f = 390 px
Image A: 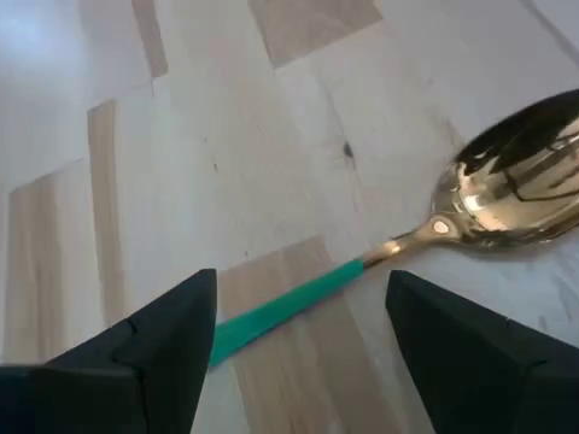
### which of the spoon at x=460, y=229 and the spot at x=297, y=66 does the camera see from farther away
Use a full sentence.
Looking at the spoon at x=460, y=229 and the spot at x=297, y=66, the one further back is the spot at x=297, y=66.

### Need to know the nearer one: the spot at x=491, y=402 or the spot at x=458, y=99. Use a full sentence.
Between the spot at x=491, y=402 and the spot at x=458, y=99, the lens is nearest to the spot at x=491, y=402.

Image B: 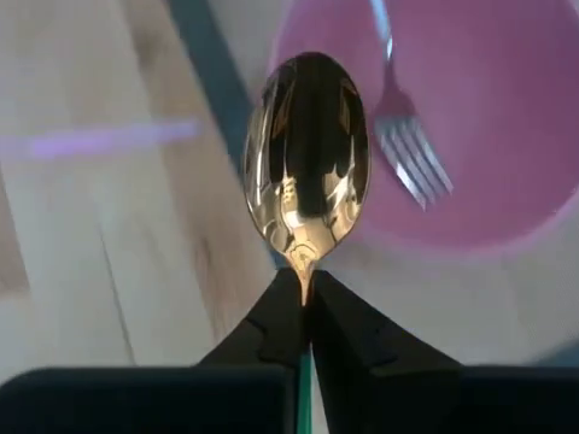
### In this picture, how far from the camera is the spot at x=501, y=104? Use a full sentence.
Measured from the camera, the spot at x=501, y=104 is 0.217 metres away.

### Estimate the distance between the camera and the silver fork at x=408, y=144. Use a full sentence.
The distance between the lens and the silver fork at x=408, y=144 is 0.229 metres.

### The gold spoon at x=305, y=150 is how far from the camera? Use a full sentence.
The gold spoon at x=305, y=150 is at a depth of 0.104 metres.

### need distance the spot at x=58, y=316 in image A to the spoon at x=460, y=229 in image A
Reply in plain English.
Straight-line distance, the spot at x=58, y=316 in image A to the spoon at x=460, y=229 in image A: 0.138 metres.

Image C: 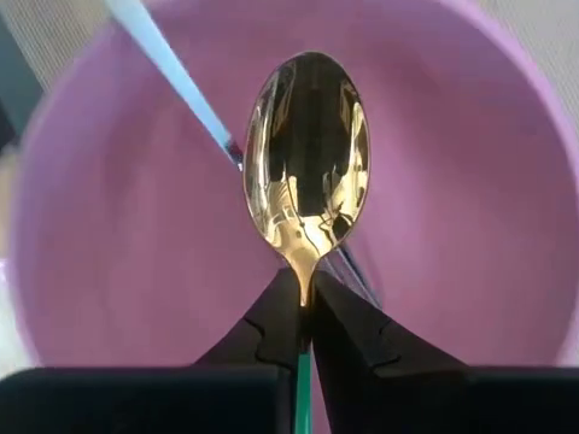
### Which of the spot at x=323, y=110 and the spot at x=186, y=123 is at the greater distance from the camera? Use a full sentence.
Of the spot at x=323, y=110 and the spot at x=186, y=123, the more distant from the viewpoint is the spot at x=186, y=123.

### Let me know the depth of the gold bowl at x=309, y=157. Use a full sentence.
Seen from the camera, the gold bowl at x=309, y=157 lies at a depth of 0.104 metres.

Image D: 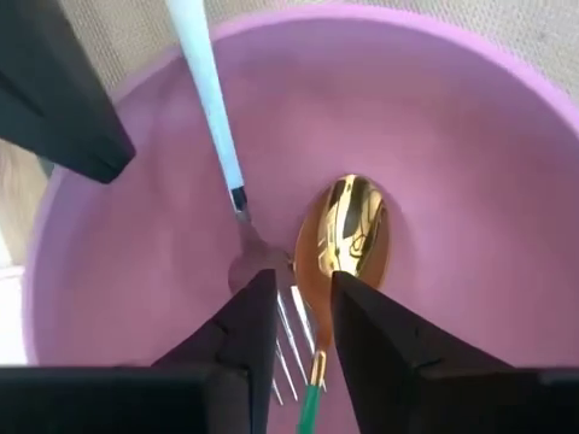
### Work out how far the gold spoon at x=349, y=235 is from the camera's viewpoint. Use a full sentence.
Relative to the camera, the gold spoon at x=349, y=235 sits at a depth of 0.140 metres.

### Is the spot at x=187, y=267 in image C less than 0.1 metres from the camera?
nope

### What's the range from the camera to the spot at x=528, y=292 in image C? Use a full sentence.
As far as I can tell, the spot at x=528, y=292 in image C is 0.117 metres from the camera.

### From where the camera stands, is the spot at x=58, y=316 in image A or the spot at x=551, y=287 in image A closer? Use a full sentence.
Looking at the spot at x=58, y=316 in image A and the spot at x=551, y=287 in image A, the camera sits closer to the spot at x=551, y=287 in image A.

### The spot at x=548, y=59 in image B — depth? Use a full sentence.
The distance from the camera to the spot at x=548, y=59 in image B is 0.194 metres.

